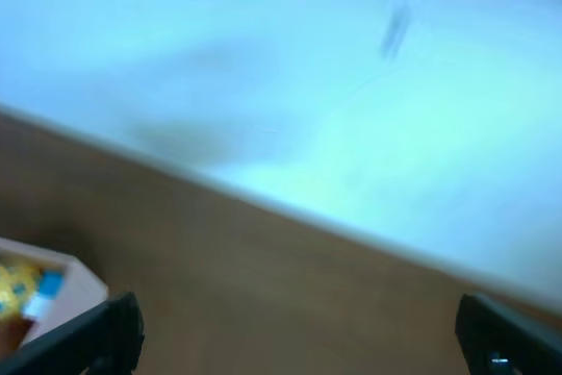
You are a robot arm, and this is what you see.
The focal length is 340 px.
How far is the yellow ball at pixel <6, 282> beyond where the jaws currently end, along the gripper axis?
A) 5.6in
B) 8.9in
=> B) 8.9in
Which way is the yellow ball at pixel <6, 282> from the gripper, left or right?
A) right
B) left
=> B) left
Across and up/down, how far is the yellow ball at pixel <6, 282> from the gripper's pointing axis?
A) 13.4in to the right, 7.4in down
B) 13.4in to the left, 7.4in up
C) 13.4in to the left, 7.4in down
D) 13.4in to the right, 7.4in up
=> C) 13.4in to the left, 7.4in down
